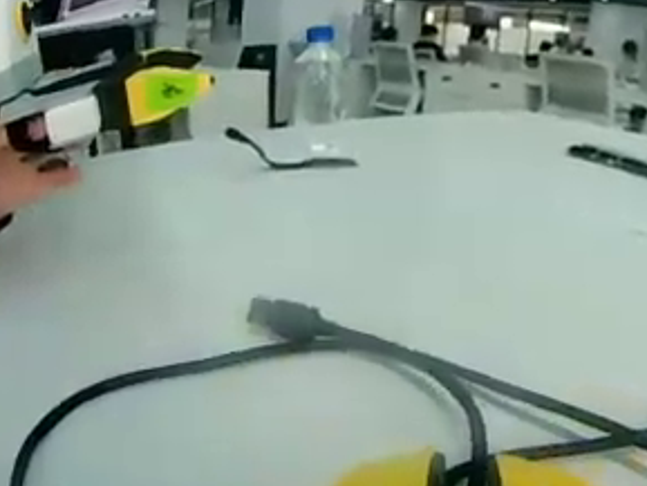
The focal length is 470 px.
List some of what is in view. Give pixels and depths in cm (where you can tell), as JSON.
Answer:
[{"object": "white tabletop", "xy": [477, 249], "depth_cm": 28.4}, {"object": "data cable", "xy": [186, 368]}, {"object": "thin dark strip", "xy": [323, 162], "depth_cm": 48.8}]

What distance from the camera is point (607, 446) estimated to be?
0.121 metres

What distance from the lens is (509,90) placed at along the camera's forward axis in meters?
2.438

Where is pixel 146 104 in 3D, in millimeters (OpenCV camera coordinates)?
(-104, -73, 246)

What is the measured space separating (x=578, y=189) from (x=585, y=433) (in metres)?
0.331

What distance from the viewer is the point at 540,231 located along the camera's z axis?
11.97 inches

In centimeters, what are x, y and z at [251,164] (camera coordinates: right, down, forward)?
(-7.8, -8.0, 49.1)

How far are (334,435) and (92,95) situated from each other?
0.216 metres

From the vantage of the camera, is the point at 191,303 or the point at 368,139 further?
the point at 368,139

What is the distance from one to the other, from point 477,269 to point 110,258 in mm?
230

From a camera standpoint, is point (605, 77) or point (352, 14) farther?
point (352, 14)

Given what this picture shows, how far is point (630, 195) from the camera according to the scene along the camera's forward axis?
38.3cm

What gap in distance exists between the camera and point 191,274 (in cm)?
26.5

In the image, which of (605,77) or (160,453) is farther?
(605,77)

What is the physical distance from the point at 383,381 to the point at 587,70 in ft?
7.806

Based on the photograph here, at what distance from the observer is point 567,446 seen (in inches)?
4.95

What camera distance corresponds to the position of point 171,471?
0.137m

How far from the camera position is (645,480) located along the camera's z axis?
11.0cm
